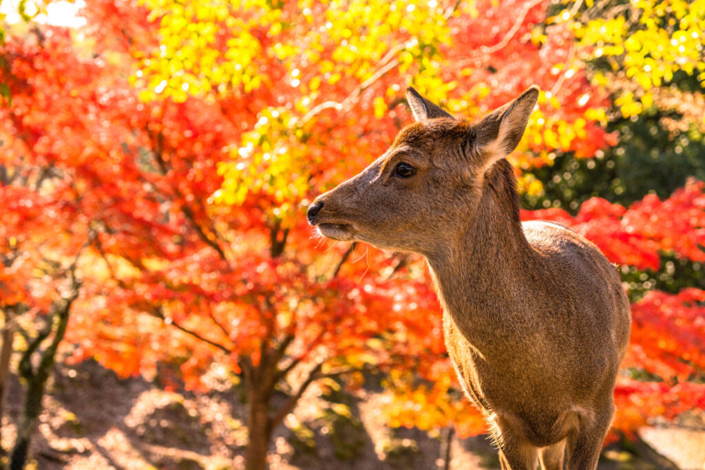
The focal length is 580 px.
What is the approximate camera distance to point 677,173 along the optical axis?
1481 centimetres

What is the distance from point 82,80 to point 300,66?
3.93 metres

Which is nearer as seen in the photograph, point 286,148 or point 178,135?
point 286,148

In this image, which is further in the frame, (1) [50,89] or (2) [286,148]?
(1) [50,89]

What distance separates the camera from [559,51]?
8.60m

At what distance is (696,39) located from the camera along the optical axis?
13.5 ft

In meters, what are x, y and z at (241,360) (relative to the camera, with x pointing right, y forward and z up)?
(-1.93, 10.04, -2.19)

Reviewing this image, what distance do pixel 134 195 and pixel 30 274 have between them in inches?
84.2

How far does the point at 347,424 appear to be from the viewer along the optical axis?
623 inches

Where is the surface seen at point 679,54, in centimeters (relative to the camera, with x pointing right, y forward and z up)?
(252, 443, 139)

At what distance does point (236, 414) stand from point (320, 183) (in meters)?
10.0

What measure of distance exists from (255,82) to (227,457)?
10737 mm

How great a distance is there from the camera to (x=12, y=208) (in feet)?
27.8

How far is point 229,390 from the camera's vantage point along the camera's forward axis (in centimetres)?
1611

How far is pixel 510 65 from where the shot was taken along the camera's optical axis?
29.8ft

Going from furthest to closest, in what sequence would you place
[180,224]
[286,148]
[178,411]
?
[178,411] → [180,224] → [286,148]

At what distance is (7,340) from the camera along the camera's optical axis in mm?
10906

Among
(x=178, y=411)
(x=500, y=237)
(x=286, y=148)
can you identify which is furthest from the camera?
(x=178, y=411)

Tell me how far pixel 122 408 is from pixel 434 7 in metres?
13.0

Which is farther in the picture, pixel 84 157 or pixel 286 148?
pixel 84 157

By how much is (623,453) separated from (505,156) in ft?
56.8

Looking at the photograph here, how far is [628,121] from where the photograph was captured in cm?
1608

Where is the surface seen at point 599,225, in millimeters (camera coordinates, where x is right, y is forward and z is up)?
(3121, 7277, 122)
